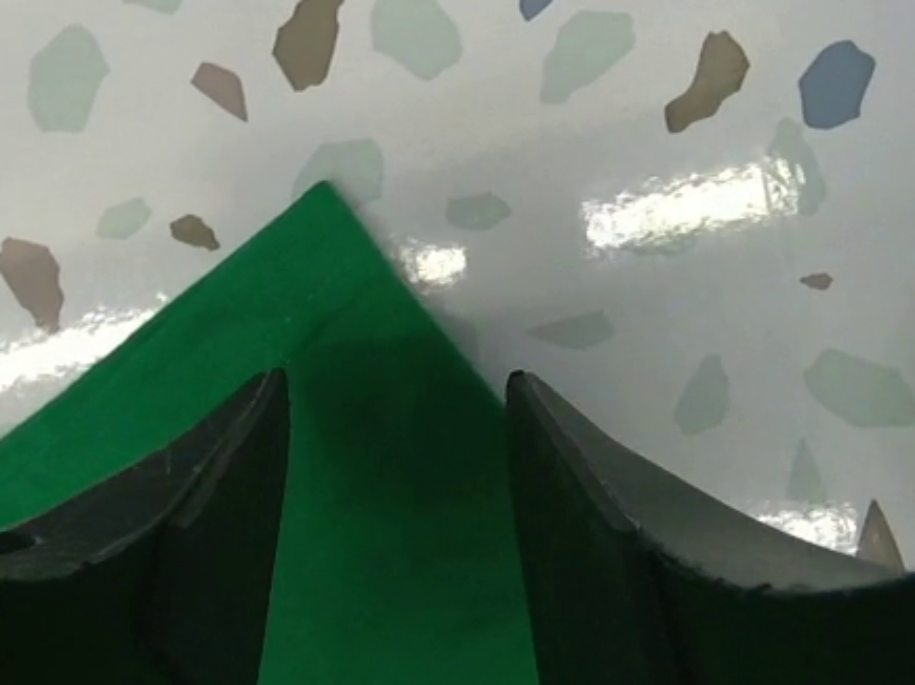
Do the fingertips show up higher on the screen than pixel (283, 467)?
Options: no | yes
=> yes
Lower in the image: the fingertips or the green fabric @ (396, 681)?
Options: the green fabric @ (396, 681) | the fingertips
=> the green fabric @ (396, 681)
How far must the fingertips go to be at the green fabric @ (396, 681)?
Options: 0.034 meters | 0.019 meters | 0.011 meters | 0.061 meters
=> 0.061 meters
